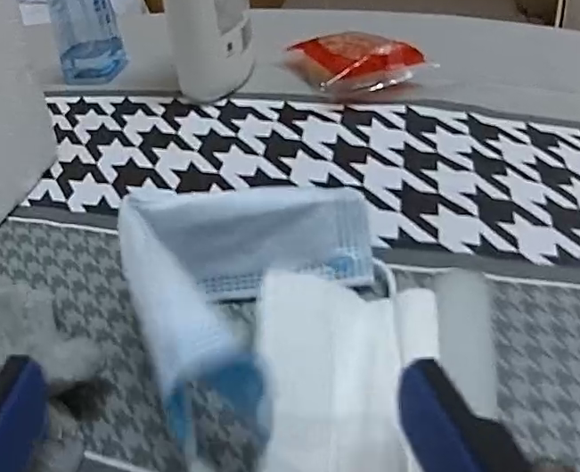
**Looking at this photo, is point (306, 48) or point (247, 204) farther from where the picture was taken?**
point (306, 48)

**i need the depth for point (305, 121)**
30.0 cm

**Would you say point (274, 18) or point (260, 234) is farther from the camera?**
point (274, 18)

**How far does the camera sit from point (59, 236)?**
24.2 cm

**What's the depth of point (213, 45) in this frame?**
30.4 cm

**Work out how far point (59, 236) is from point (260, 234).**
10.9 cm

